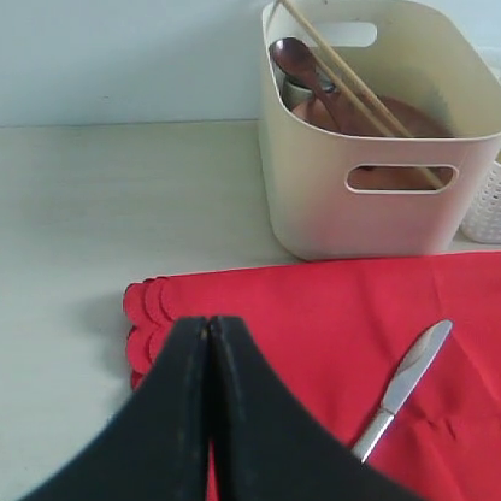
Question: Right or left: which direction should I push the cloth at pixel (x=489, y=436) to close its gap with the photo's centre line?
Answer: Left

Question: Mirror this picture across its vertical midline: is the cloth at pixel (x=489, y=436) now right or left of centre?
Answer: Left

